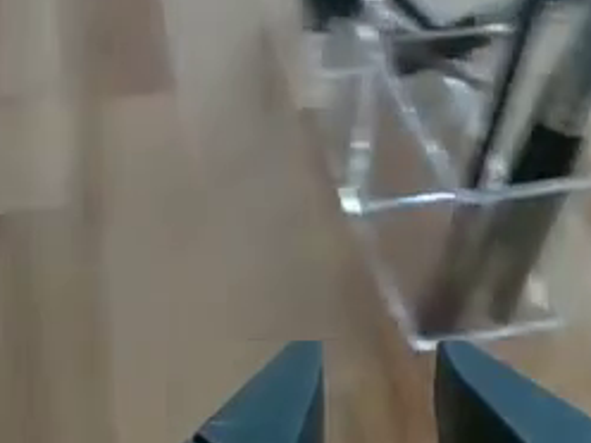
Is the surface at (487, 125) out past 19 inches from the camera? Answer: No
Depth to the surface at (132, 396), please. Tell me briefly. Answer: The surface at (132, 396) sits about 9.2 inches away.
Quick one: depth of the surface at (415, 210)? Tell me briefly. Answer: It's roughly 11.0 inches from the lens.
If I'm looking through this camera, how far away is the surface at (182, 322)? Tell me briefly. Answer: Its depth is about 9.8 inches.
